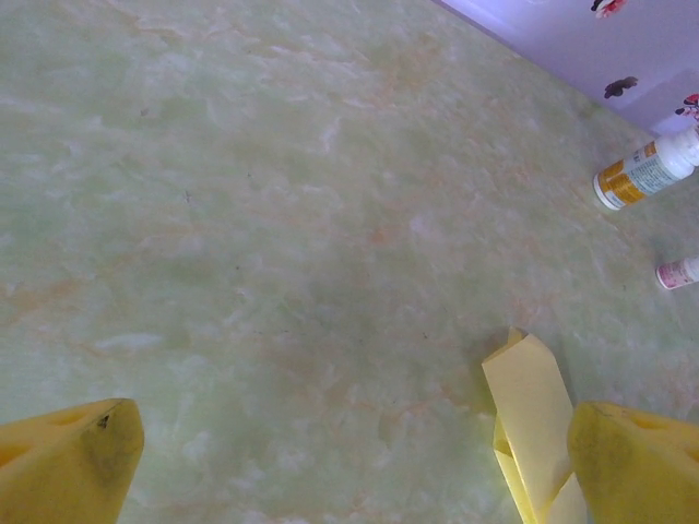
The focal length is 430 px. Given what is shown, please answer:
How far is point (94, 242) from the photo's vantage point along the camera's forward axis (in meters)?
0.223

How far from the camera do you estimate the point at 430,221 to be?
1.147 feet

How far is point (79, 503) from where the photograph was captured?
2.97 inches

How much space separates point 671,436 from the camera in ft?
0.241

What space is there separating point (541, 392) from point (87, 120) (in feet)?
1.165

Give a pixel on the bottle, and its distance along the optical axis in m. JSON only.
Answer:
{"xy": [644, 174], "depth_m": 0.455}

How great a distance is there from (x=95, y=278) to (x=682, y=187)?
2.497 feet

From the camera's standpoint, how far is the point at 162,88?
0.277m

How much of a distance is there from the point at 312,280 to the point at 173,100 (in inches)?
5.81

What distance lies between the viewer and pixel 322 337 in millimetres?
265

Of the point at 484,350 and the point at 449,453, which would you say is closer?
the point at 449,453

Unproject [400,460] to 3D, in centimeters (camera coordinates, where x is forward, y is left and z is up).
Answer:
(25.9, -3.1, -12.0)

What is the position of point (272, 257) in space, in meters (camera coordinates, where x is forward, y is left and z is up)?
(0.269, 0.048, 0.003)

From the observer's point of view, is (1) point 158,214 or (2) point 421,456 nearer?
(1) point 158,214

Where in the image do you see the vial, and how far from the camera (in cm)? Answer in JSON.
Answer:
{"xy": [677, 274], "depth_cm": 47.8}

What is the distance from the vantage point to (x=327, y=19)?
0.384 metres

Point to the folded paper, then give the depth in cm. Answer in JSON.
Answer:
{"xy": [532, 399], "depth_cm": 31.6}

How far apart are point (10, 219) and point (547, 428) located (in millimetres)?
360

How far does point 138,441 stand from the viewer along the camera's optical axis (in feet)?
0.310

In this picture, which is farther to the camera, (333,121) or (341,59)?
(341,59)
